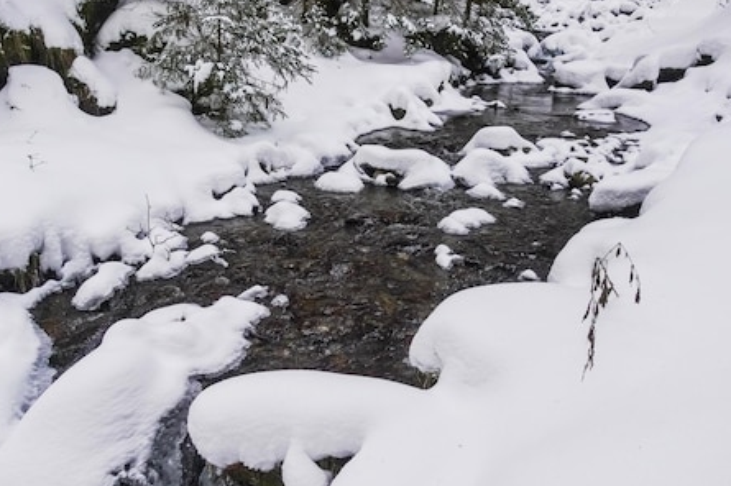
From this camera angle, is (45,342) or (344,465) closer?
(344,465)

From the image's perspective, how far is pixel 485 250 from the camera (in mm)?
7463

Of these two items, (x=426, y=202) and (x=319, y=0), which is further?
(x=319, y=0)

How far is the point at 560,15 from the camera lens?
24046 mm

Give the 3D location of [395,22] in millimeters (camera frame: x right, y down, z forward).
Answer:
(754, -5592, 15406)

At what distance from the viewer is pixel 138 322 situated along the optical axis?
531 cm

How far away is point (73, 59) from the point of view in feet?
31.0

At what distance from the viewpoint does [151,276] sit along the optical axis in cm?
669

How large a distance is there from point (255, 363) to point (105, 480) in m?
1.65

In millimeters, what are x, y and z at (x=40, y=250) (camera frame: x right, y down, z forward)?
(-3443, 76, 6462)

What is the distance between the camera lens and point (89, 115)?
9.35 m

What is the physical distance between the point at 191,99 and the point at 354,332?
6.07 meters

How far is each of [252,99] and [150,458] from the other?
671cm

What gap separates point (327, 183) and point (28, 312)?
461 centimetres

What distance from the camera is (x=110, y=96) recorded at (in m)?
9.61

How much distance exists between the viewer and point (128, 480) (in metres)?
4.13

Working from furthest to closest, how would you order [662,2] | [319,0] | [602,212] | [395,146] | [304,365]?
1. [662,2]
2. [319,0]
3. [395,146]
4. [602,212]
5. [304,365]

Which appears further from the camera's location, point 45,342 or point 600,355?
point 45,342

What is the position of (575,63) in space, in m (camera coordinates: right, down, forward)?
(6.30, -5.39, 18.25)

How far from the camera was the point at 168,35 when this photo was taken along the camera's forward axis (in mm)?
10161

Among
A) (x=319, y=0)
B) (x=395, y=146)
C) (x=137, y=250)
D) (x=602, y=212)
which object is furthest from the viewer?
(x=319, y=0)

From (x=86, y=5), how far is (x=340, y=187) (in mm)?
5466

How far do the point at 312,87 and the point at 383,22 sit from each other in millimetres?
4046
